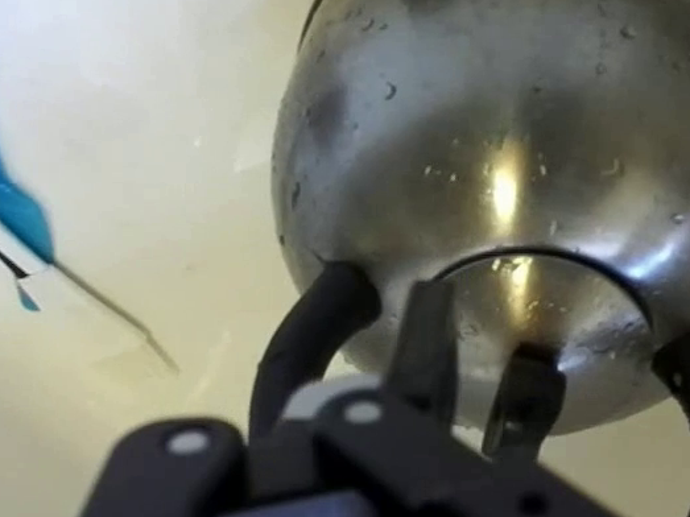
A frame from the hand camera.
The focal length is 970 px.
which is deeper the spot at pixel <652, 281> or the spot at pixel <12, 235>

The spot at pixel <12, 235> lies farther out.

How far is the spot at pixel <141, 259> from where the picture was taken? (Unit: centimeters) No need to be exact.

I'd estimate 48 cm.

Give the depth of the spot at pixel <318, 230> relative to the camera. (Unit: centimeters) No need to be exact.

Looks like 30 cm.

